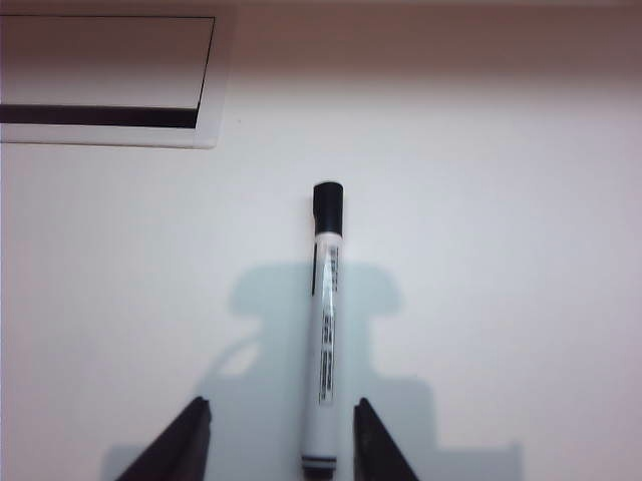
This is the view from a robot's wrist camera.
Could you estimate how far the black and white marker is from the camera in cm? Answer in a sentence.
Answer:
Its depth is about 20.5 centimetres.
